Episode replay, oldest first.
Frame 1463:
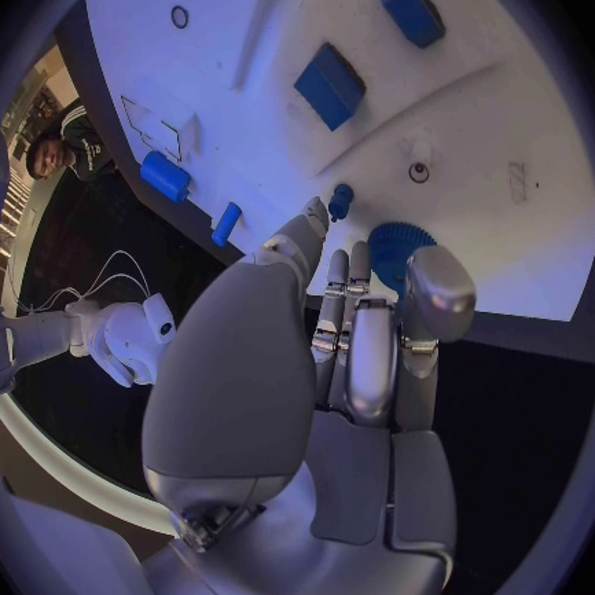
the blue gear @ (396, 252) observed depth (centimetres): 12.3
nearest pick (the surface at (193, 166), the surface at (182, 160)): surface at (182, 160)
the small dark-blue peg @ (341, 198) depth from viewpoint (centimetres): 11.4
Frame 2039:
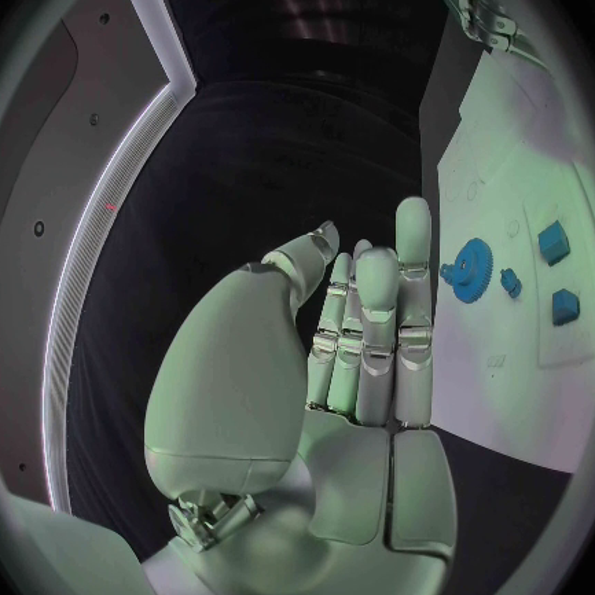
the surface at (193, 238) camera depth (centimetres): 69.3
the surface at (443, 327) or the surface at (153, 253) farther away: surface at (153, 253)
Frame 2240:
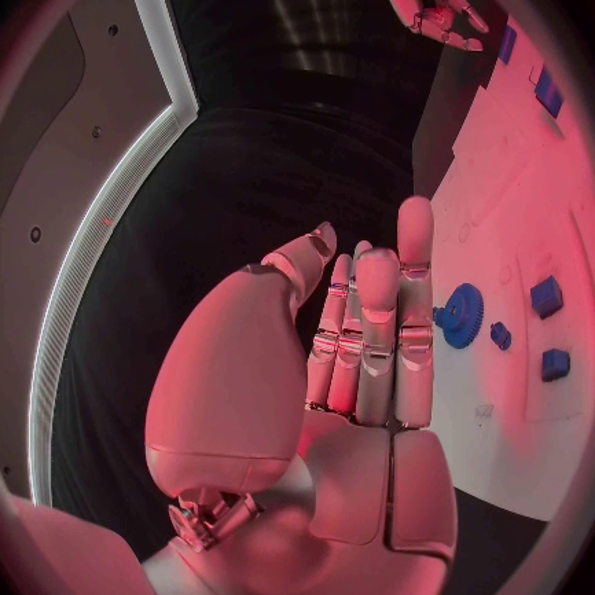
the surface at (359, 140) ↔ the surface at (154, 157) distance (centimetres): 126.2
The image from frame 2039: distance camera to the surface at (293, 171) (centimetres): 70.8
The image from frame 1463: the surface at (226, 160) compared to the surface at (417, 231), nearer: surface at (417, 231)
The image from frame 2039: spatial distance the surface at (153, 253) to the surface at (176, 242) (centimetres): 14.1
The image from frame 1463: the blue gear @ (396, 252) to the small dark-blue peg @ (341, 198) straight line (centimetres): 5.1
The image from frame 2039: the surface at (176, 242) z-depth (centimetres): 69.5
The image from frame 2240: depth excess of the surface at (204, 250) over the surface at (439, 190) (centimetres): 39.4
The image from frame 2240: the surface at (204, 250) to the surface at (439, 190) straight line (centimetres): 79.9
